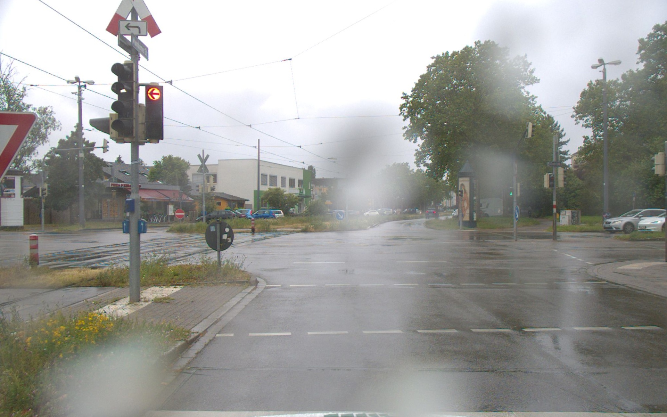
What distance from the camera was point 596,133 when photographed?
41.8 metres

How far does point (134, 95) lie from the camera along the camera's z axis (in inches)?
331

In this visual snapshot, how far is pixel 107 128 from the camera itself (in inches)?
339

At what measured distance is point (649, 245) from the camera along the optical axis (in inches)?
840

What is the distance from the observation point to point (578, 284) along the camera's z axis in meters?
11.4

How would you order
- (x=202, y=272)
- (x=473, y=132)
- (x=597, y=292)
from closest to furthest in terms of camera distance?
(x=597, y=292) → (x=202, y=272) → (x=473, y=132)

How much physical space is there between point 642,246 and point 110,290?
18.4m

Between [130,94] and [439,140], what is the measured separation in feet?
140

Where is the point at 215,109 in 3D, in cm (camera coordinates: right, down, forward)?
(-201, -149, 917)

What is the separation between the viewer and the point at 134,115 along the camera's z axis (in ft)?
27.6

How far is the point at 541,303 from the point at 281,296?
4.23m

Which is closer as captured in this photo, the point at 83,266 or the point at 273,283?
the point at 273,283

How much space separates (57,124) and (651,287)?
1980 inches

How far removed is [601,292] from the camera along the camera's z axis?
1031 centimetres

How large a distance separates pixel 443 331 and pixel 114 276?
674 cm

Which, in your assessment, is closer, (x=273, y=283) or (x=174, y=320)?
(x=174, y=320)

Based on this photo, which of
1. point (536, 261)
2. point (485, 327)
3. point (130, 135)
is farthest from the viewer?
point (536, 261)

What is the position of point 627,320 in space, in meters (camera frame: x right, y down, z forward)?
(4.03, 1.54, 7.85)

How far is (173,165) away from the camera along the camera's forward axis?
69570mm

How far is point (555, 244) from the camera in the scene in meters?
21.6

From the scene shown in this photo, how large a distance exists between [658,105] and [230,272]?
3841 centimetres

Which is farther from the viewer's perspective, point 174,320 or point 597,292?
point 597,292

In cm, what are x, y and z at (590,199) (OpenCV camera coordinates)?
(3037, -67, 6774)
